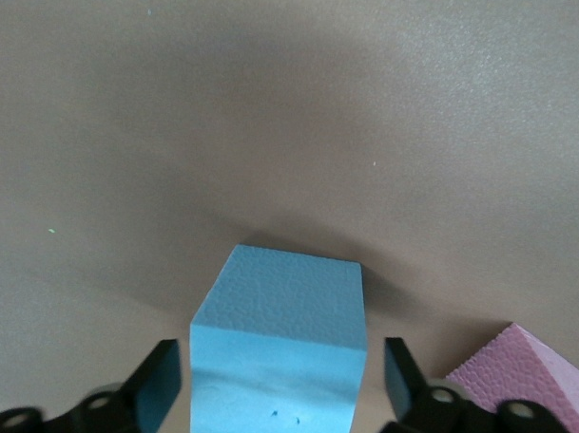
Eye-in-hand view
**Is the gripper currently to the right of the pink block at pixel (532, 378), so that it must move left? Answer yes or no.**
no

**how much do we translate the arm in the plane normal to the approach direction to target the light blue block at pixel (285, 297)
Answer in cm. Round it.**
right: 0 and up: 3

